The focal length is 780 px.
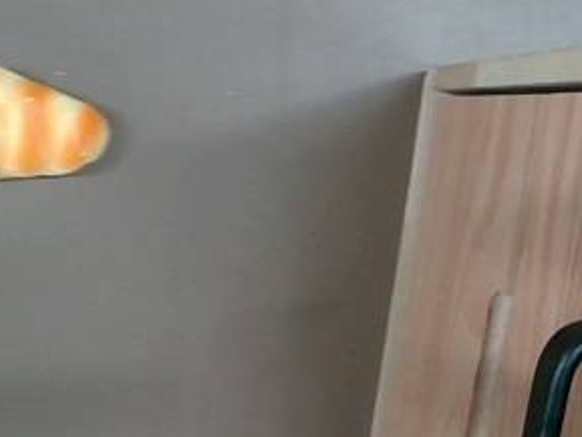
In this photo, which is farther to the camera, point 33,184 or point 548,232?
point 33,184

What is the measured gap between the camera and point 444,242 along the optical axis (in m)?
0.43

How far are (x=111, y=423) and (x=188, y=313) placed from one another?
85 mm

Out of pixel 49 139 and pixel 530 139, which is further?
pixel 49 139

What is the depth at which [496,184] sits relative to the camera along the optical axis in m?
0.37

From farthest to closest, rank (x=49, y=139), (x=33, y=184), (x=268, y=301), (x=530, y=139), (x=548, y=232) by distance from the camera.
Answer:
(x=268, y=301), (x=33, y=184), (x=49, y=139), (x=530, y=139), (x=548, y=232)

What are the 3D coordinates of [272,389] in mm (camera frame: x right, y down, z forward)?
(-11, 111, 500)

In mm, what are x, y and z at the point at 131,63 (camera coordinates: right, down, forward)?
(-91, -88, 461)

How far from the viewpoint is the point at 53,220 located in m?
0.46

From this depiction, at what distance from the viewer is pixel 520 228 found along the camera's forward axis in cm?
34.2

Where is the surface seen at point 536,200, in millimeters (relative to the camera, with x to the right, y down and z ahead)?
(105, -7, 330)

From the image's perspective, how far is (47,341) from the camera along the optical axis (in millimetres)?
473

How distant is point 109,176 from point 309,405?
192mm

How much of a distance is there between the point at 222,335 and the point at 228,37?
18.0 cm

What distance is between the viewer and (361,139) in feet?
1.60

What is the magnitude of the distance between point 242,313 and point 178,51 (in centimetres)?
16.2

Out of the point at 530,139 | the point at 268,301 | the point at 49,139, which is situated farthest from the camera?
the point at 268,301

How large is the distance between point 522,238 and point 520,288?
22 mm

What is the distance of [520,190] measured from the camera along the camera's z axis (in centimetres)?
34.6

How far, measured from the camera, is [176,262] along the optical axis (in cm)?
47.9

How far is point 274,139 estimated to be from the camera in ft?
1.57

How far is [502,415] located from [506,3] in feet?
0.90
